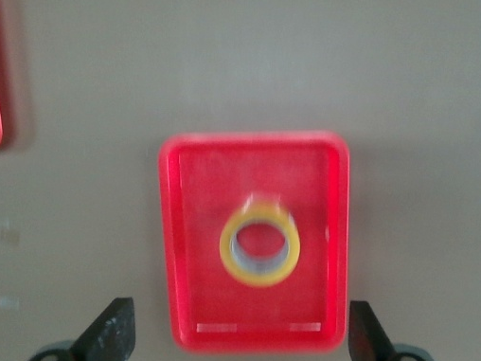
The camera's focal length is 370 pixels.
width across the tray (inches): 10.5
